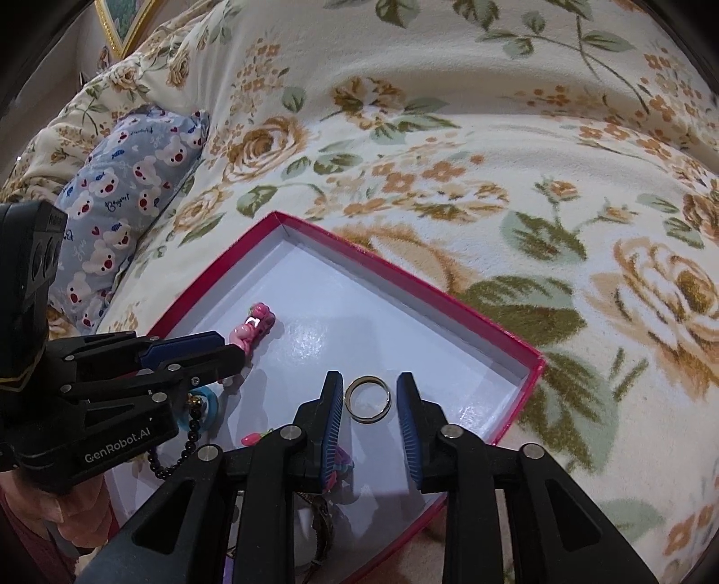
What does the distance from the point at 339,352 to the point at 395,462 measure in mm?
67

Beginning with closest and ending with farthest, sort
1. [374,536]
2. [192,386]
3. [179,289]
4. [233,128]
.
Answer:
[374,536]
[192,386]
[179,289]
[233,128]

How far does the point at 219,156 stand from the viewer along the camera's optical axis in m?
0.421

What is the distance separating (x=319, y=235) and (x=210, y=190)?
1.254 ft

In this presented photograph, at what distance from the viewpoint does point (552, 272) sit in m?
0.140

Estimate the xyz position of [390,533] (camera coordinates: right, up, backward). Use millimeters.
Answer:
(11, -100, -93)

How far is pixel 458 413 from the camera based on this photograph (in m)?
0.117

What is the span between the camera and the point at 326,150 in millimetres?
320

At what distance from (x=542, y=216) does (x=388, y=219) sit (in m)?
0.122

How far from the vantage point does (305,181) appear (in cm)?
30.2

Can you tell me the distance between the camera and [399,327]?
0.150 metres

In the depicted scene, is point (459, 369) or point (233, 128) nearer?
point (459, 369)

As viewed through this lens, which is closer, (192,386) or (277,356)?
(192,386)

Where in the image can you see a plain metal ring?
(368, 398)

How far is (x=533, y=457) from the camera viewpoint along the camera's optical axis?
6.2 centimetres

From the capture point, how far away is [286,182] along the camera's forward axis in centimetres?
31.9

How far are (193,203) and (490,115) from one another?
50.8 cm

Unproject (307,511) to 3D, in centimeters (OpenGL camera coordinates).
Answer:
(-2.8, -9.9, -10.6)
